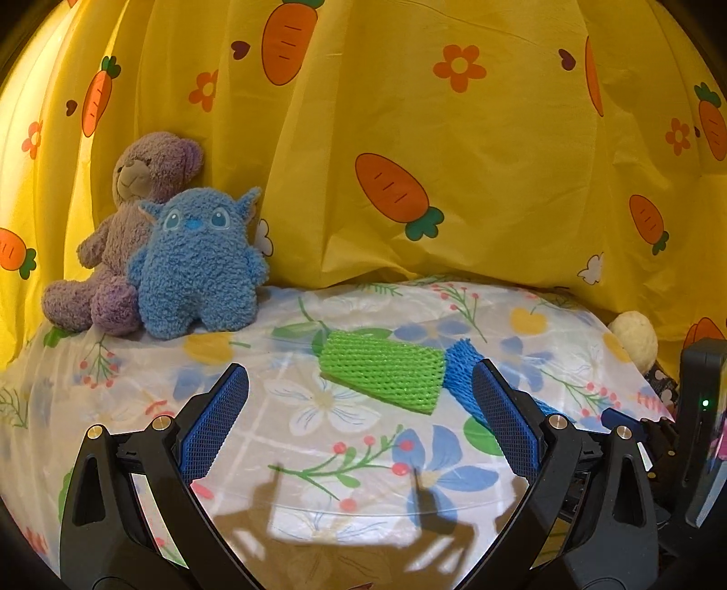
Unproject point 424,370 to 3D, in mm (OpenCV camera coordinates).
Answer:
(61, 77, 251)

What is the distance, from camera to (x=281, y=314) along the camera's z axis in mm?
357

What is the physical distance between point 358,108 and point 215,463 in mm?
436

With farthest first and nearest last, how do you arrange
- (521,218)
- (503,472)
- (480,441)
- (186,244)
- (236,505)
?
(521,218), (186,244), (480,441), (503,472), (236,505)

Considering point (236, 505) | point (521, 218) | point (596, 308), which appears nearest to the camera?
point (236, 505)

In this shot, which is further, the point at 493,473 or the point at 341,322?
the point at 341,322

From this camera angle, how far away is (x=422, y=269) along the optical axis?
0.451 m

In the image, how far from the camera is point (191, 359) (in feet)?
0.857

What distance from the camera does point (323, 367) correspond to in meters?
0.265

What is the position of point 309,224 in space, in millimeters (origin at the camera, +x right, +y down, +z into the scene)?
(-62, -80, 332)

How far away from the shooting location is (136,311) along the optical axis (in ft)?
0.880

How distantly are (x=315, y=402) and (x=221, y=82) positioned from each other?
1.410 feet

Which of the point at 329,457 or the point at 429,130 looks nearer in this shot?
the point at 329,457

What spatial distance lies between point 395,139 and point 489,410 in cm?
37.9

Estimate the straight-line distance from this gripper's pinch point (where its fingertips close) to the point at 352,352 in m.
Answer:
0.134

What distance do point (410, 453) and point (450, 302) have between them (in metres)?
0.243

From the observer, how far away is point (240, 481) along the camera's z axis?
0.161 m

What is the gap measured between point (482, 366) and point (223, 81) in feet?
1.434

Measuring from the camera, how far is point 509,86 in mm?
253

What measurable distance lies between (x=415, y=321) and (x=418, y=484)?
22.4 cm

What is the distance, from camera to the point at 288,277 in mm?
391

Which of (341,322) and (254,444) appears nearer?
(254,444)

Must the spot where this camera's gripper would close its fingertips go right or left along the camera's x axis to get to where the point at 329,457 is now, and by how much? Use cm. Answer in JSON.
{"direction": "left", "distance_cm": 2.5}

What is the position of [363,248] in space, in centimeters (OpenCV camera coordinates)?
(0.5, -6.1, 40.8)

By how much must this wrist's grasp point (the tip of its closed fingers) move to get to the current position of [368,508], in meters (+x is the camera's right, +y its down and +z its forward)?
(0.006, 0.124, 0.024)

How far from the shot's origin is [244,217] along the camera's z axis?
1.166 ft

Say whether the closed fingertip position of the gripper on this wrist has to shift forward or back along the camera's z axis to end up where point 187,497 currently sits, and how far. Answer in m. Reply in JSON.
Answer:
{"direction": "back", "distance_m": 0.089}
